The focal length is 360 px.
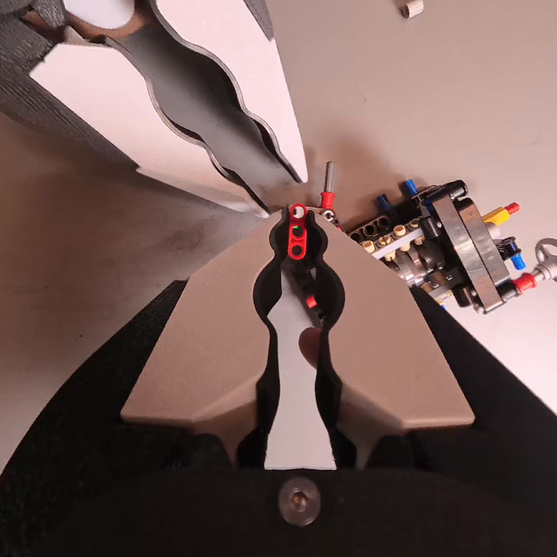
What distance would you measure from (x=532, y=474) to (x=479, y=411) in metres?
0.011

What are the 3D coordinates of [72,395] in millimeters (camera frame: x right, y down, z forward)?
(-38, 21, 72)

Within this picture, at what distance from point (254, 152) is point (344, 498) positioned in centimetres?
16.8

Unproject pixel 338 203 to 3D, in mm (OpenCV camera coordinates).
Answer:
(33, -42, 189)

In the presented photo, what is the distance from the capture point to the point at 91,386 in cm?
7.4

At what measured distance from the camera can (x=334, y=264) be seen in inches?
4.02

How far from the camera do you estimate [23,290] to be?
203mm

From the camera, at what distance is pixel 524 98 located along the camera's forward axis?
6.92 inches

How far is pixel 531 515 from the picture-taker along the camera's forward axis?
52 mm

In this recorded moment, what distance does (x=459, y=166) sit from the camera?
0.183 m

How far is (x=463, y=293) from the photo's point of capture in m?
0.145

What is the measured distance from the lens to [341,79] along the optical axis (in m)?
0.179

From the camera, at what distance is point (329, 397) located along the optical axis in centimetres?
7.6

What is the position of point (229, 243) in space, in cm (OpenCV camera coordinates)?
(-2.6, -2.0, 19.4)
